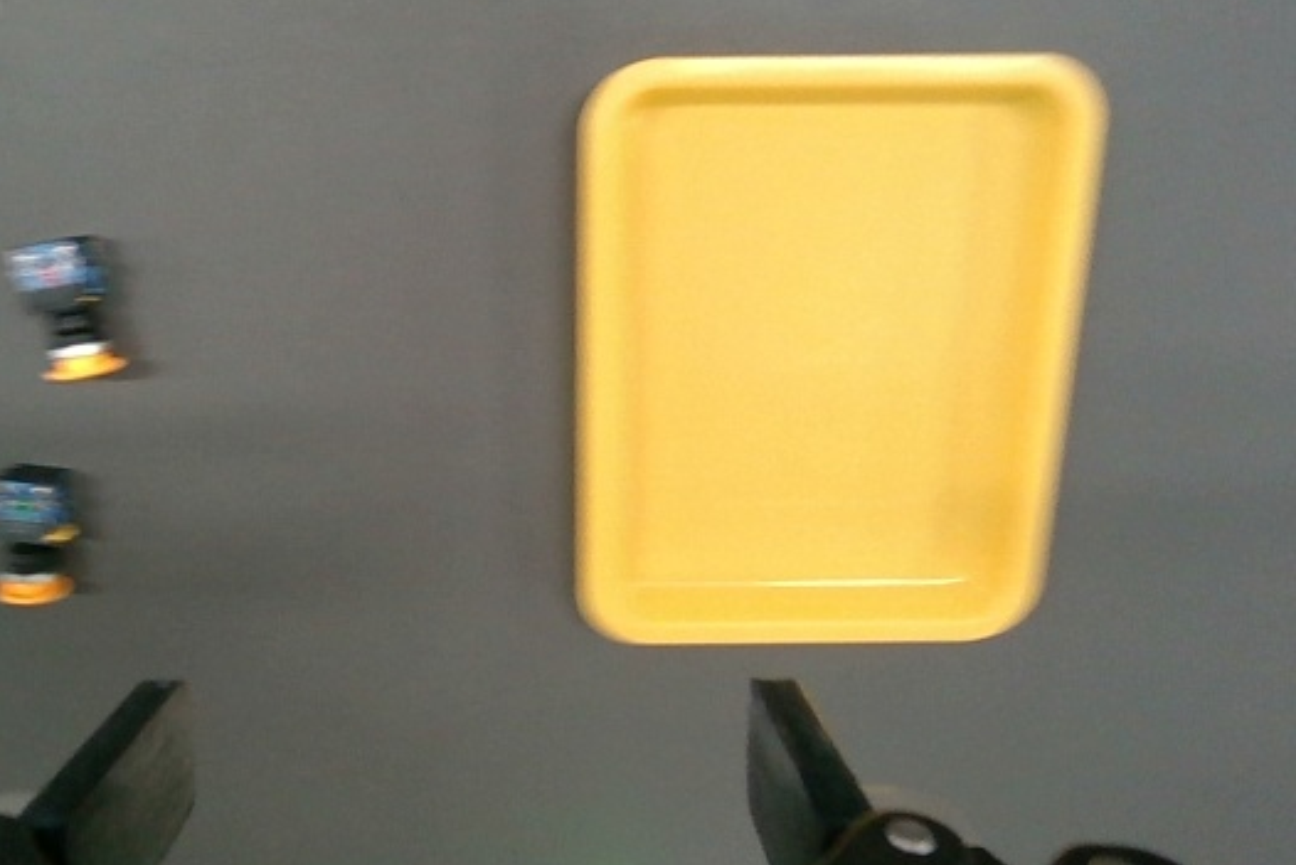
Estimate the yellow tray near column 834, row 250's real width, not how big it looks in the image. (Unit: cm) A rough figure will do. Leave out the unit. Answer: 27
